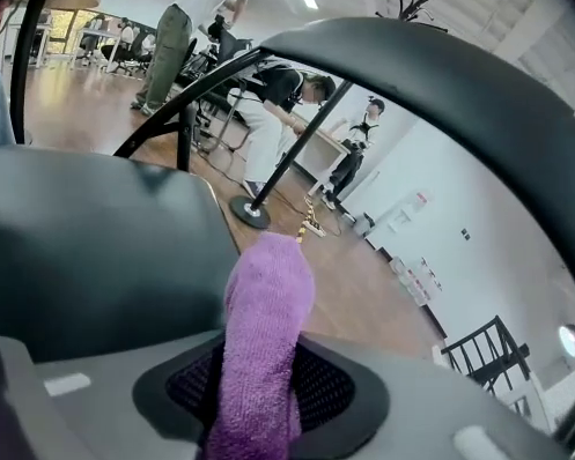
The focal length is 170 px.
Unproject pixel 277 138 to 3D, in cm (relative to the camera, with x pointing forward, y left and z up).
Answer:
(114.6, 6.1, 63.8)

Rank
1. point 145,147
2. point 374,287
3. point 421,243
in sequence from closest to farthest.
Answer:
point 145,147 < point 374,287 < point 421,243

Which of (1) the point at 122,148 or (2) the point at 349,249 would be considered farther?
(2) the point at 349,249

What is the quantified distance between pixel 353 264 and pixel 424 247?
1812mm

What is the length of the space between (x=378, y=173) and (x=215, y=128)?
93.38 inches

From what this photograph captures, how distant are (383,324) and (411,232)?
190.4 centimetres

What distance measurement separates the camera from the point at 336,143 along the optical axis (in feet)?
6.67

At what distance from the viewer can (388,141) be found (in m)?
2.43

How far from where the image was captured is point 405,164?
233.6 centimetres

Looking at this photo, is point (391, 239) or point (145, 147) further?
point (391, 239)

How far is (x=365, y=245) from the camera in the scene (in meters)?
2.42

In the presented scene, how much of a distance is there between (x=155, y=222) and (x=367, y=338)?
122.3cm

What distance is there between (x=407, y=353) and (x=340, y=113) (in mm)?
2895

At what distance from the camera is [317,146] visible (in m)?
2.91

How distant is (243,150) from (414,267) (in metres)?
3.10

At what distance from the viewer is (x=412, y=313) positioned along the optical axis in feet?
6.45

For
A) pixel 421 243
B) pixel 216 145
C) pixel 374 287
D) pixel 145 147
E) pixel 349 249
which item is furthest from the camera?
pixel 421 243

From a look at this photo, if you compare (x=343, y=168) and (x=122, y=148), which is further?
(x=343, y=168)

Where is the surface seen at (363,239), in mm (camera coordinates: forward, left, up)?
(2595, -1166, -138)

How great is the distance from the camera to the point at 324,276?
3.633 ft

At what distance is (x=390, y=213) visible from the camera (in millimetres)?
2584

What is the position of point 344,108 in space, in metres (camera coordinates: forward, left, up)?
(2.477, -0.932, 1.932)

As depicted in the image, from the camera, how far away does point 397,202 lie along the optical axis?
2.53 m
